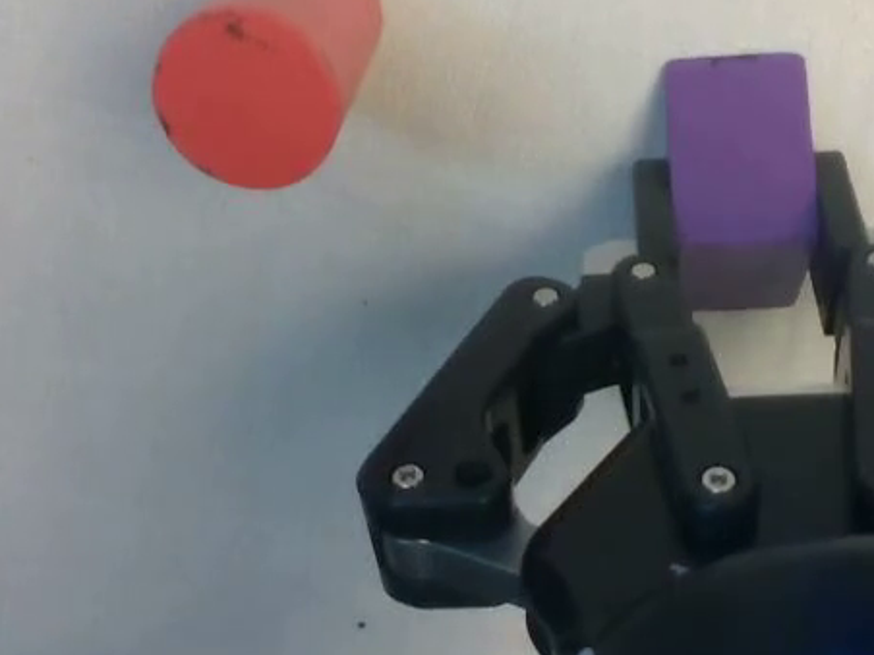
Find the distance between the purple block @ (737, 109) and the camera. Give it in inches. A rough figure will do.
9in
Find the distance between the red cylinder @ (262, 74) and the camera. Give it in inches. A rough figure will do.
7in
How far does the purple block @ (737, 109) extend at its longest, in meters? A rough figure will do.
0.05m
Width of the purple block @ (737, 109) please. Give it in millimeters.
28mm
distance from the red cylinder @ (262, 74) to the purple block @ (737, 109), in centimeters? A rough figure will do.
10cm
